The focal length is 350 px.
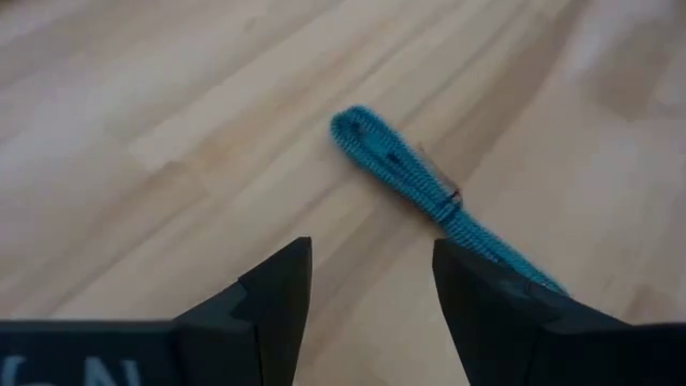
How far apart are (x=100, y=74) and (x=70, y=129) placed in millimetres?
36

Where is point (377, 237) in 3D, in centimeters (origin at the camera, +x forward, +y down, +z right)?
(17.8, 2.1, 1.7)

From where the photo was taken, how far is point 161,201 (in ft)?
0.540

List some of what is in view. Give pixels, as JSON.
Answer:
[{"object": "teal cable", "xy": [430, 188]}]

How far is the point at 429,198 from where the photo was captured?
0.584 feet

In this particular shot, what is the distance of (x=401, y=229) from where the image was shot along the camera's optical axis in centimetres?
18.2

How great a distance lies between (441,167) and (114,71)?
7.48 inches

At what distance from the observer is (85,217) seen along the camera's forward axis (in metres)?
0.155

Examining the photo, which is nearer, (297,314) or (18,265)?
(297,314)

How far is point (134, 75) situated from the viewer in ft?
0.622

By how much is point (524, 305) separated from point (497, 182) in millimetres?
154

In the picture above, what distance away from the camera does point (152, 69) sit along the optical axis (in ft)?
0.635

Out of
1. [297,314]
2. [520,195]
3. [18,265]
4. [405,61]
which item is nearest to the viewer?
[297,314]

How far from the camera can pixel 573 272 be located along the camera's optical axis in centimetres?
19.0

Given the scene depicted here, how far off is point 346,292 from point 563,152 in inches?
6.70

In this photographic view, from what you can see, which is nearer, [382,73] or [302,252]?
[302,252]

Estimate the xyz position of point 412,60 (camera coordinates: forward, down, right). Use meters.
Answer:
(0.233, -0.092, 0.045)

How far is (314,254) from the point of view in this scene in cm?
16.8
